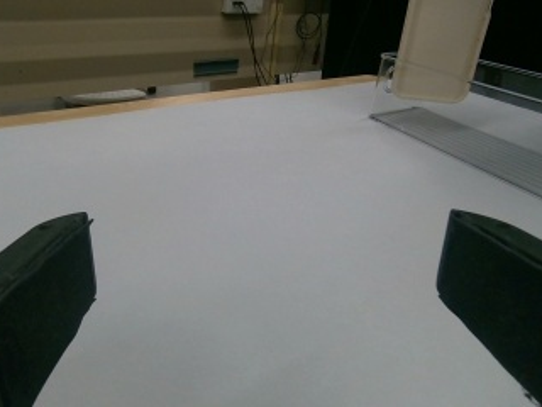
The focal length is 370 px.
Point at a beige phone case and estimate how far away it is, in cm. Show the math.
Position in the image: (447, 22)
Edge pixels: (402, 39), (478, 55)
Apparent span = sqrt((478 - 402)^2 + (55 - 39)^2) = 78 px
Actual span: about 7.8 cm
Depth = focal length * actual span / apparent span = 370 * 7.8 / 78 = 37.0 cm
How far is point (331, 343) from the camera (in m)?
0.177
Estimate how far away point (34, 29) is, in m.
1.199
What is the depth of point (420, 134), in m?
0.400
